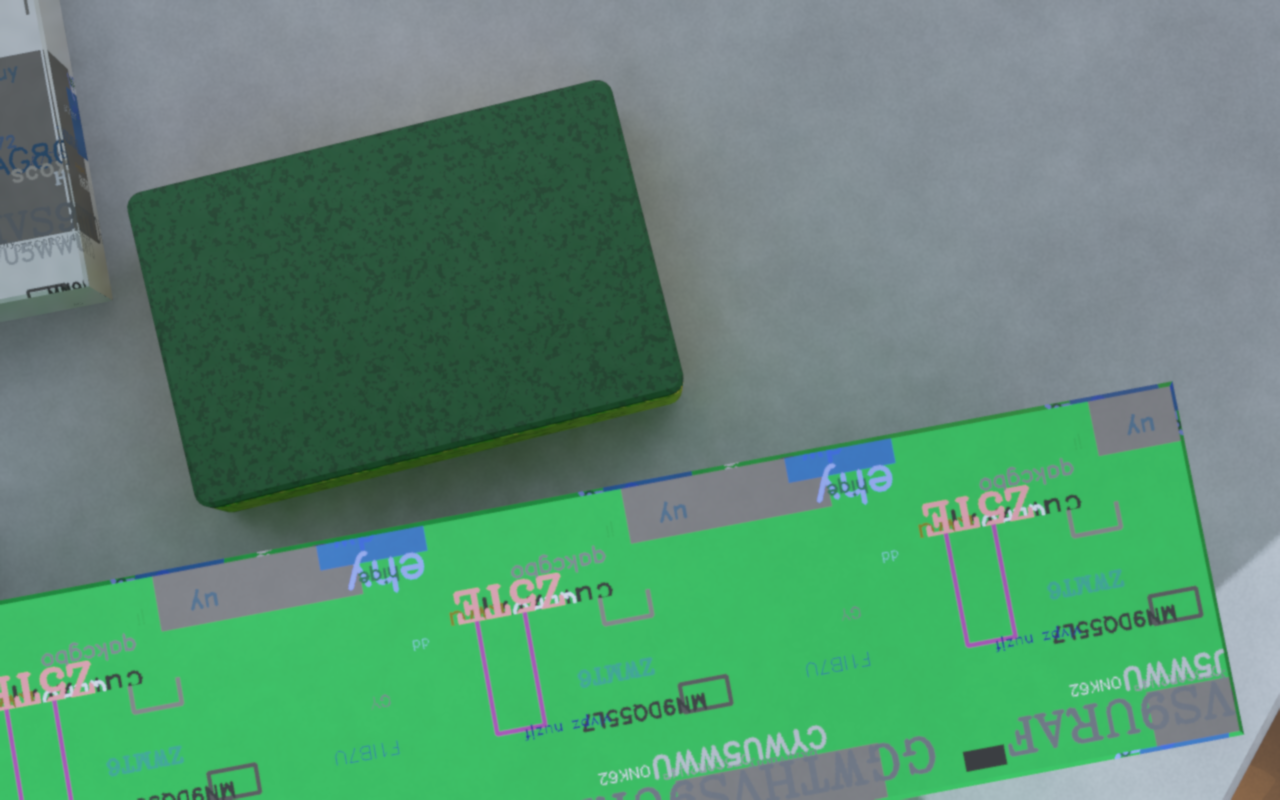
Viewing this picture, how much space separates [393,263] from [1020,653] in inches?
7.45

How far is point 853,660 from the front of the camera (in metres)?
0.432

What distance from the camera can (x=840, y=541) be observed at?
433mm

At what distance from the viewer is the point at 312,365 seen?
568mm

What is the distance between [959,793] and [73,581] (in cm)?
19.6

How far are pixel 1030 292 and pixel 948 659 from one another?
184 millimetres

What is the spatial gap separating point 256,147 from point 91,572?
3.89 inches

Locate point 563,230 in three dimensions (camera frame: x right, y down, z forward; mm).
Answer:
(-16, -35, 570)

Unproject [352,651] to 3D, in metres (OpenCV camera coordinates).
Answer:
(-0.045, 0.039, 0.432)

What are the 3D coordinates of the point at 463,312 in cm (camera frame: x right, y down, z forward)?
(-3.6, -1.8, 56.9)

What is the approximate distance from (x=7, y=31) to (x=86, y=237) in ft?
0.150

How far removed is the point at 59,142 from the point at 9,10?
3.0 centimetres

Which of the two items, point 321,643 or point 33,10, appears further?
point 33,10

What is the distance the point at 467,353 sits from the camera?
568mm

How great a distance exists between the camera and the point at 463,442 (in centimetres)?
56.8

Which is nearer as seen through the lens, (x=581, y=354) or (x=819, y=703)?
(x=819, y=703)

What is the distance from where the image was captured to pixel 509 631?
433 mm

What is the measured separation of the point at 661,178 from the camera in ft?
1.978

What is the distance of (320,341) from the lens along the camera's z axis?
569 mm

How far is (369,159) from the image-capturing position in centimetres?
57.2

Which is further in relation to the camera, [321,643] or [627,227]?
[627,227]
